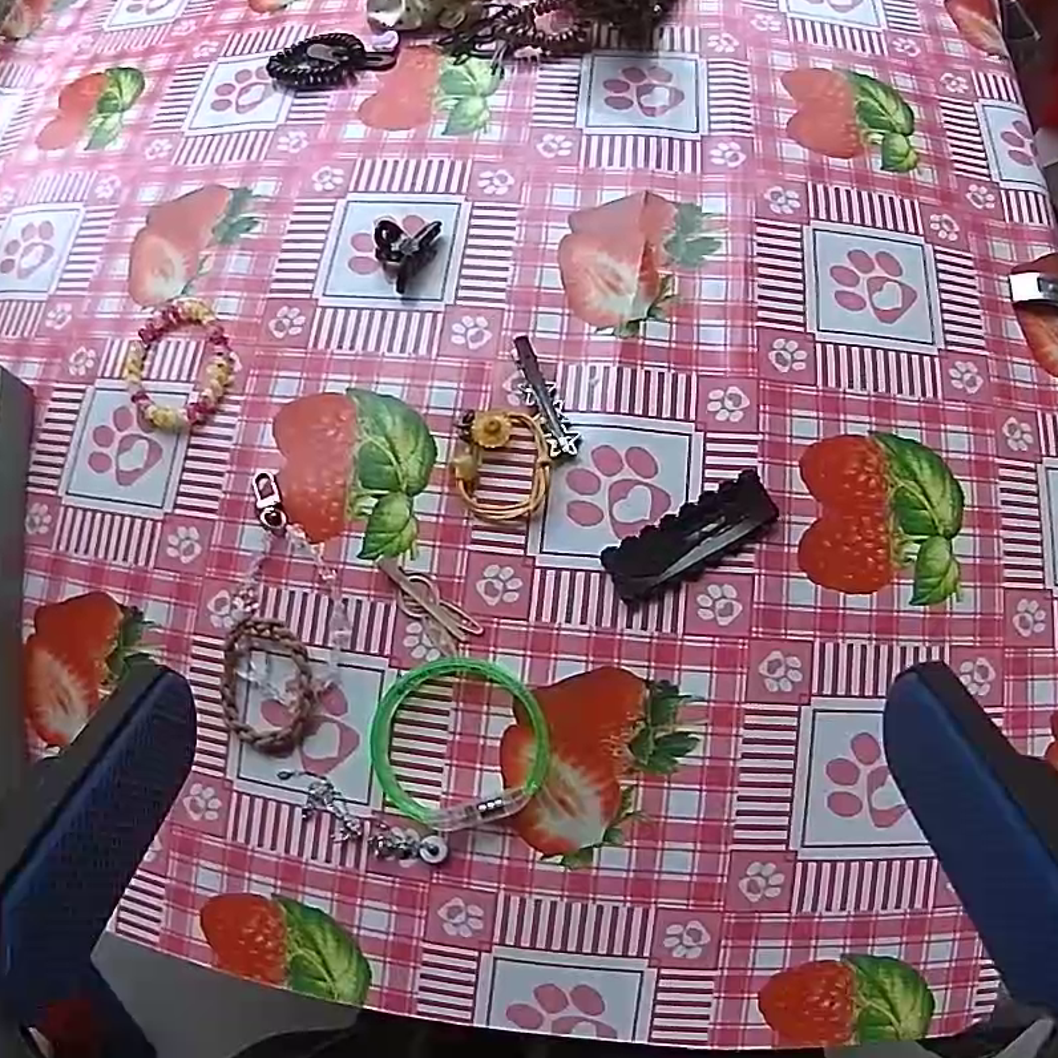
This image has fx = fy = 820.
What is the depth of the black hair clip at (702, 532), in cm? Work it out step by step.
Actual size: about 8.3 cm
Edge pixels: (613, 585), (769, 494)
Size in the image = sqrt((769 - 613)^2 + (585 - 494)^2) = 181 px
Depth = focal length * actual size / size in the image = 820 * 8.3 / 181 = 37.6 cm
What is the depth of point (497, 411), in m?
0.389
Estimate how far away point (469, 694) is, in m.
0.351
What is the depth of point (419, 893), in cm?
32.2
